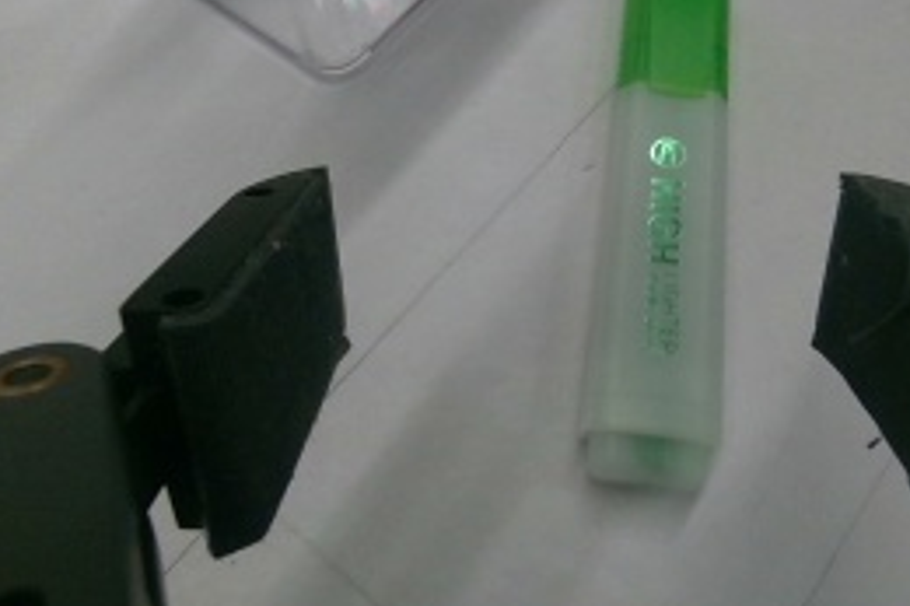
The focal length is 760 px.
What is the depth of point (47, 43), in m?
0.17
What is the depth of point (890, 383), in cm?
9.4
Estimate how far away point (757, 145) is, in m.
0.17
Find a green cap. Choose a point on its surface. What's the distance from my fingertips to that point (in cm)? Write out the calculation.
Where the fingertips would meet: pixel (565, 261), depth: about 10.8 cm
Green cap: pixel (673, 43), depth: about 16.2 cm
Ahead = object depth - fingertip depth = 16.2 - 10.8 = 5.4 cm
Right of the fingertips: about 2.5 cm
Down from the fingertips: about -4.9 cm
Total distance = sqrt(ahead^2 + right^2 + down^2) = sqrt(5.4^2 + 2.5^2 + (-4.9)^2) = 7.7 cm
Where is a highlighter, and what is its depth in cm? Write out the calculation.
Position in the image: (652, 362)
Opposite edges: (603, 212), (721, 224)
Size in the image = sqrt((721 - 603)^2 + (224 - 212)^2) = 119 px
Physical size: about 2.3 cm
Depth = focal length * physical size / size in the image = 760 * 2.3 / 119 = 14.7 cm
